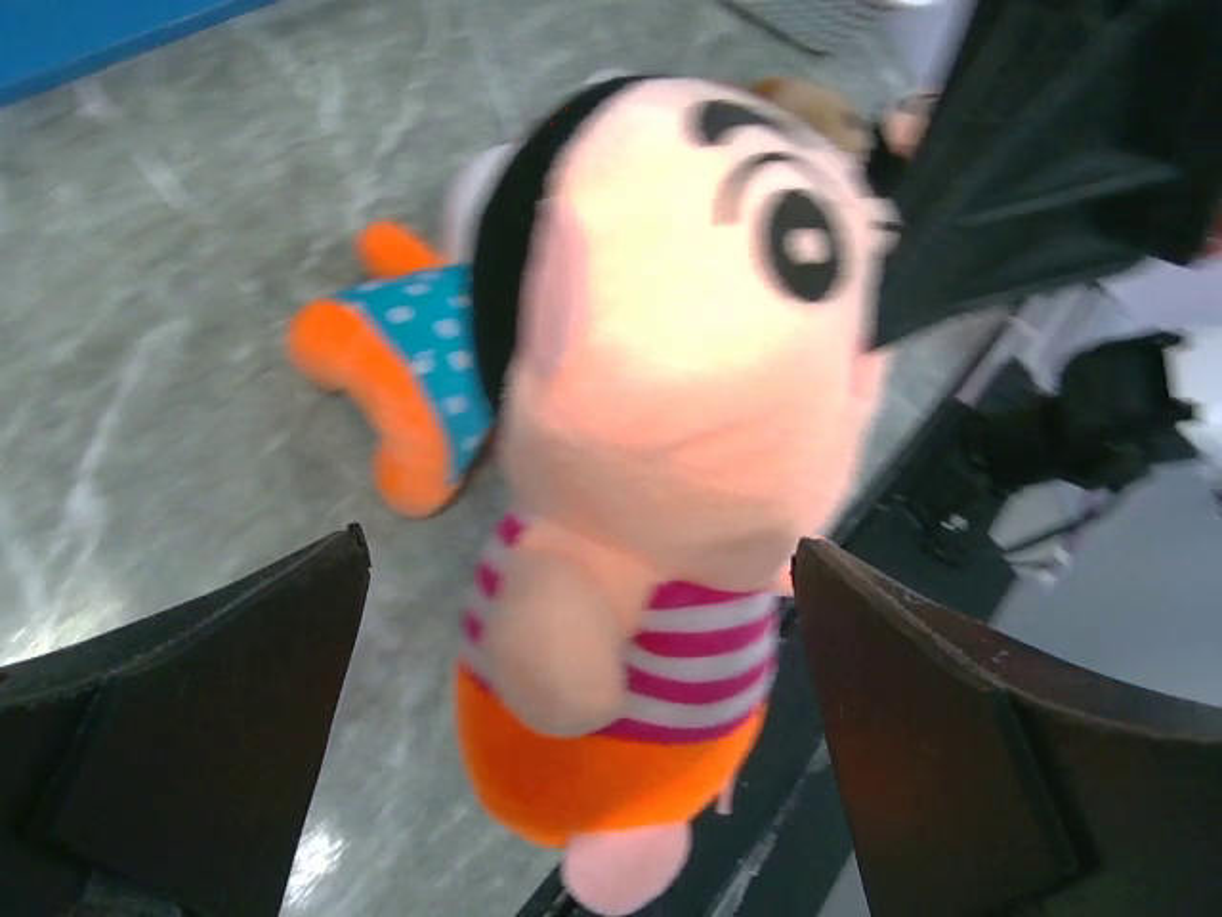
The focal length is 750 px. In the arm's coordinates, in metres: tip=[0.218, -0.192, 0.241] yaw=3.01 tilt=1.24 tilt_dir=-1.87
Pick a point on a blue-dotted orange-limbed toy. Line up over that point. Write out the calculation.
Blue-dotted orange-limbed toy: pixel (388, 339)
Where the gripper would land: (578, 552)
Gap right in the picture ≈ -0.021 m
Gap up in the picture ≈ 0.109 m
Picture right, in the arm's axes = (cos(yaw), sin(yaw)) = (cos(3.01), sin(3.01)) = (-0.991, 0.131)
Picture up, in the arm's axes = (-sin(yaw), cos(yaw)) = (-0.131, -0.991)
Move = gap right * picture right + gap up * picture up = -0.021 * (-0.991, 0.131) + 0.109 * (-0.131, -0.991) = (0.007, -0.111) m
New position = tip + move = (0.218, -0.192) + (0.007, -0.111) = (0.225, -0.303) m
Length of the move = sqrt(0.007^2 + (-0.111)^2) = 0.111 m
Lined up before the move (within 0.02 m)? 0.111 >= 0.02, so no
